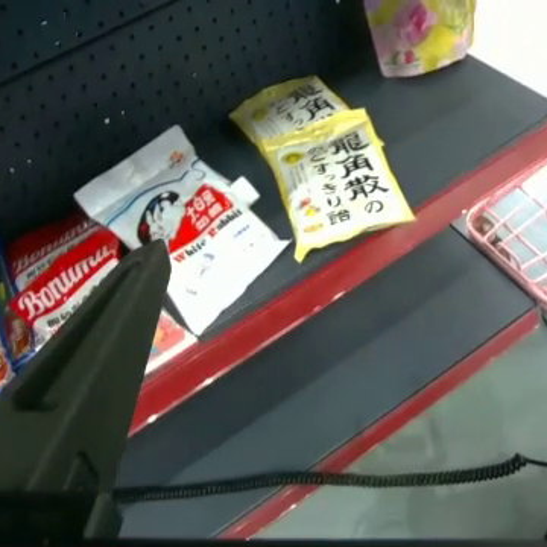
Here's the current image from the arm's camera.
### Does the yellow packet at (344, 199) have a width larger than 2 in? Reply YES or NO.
YES

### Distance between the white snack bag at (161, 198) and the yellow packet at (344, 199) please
~8.0 in

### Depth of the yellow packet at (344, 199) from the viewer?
~21.7 in

